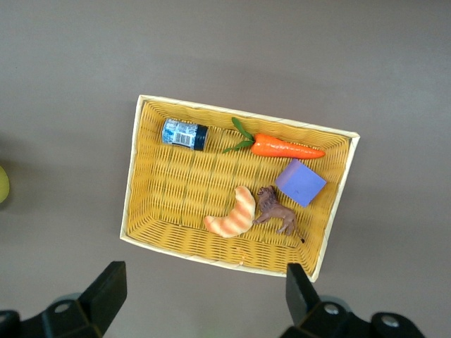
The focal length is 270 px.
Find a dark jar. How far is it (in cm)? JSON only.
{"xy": [184, 134], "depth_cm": 42.7}
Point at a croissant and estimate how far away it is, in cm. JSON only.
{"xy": [232, 215], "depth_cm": 46.8}
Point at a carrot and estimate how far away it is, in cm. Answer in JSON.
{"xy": [285, 148], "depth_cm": 45.1}
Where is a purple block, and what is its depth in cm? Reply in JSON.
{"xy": [301, 182], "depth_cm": 43.7}
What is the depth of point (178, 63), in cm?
46.9
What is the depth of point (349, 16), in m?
0.445
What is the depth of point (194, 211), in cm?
50.3
